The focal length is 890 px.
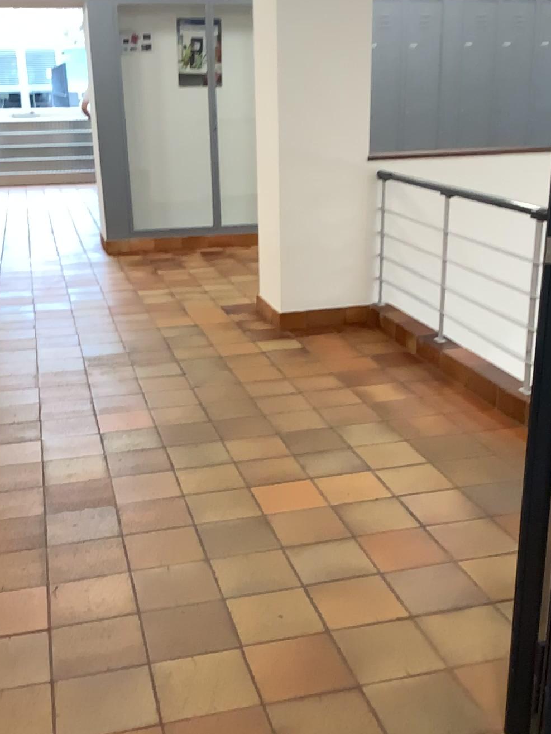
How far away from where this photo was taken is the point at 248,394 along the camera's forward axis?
4.42 meters

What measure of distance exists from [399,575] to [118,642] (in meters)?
0.89

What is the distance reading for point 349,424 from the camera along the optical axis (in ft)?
13.2

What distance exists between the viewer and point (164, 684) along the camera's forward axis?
2270 mm

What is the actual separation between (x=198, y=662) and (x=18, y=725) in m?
0.48

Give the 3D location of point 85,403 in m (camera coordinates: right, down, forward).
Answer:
(-0.94, 0.18, 4.36)

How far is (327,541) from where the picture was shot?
299 centimetres

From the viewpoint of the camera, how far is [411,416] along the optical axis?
410cm

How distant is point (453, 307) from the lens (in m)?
4.60

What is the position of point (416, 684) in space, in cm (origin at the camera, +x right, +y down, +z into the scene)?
(36, 81, 224)

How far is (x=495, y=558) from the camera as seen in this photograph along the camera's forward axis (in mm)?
2859

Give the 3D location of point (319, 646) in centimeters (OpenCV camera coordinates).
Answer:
(12, 77, 241)

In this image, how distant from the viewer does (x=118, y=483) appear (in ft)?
11.4

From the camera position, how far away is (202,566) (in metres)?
2.84
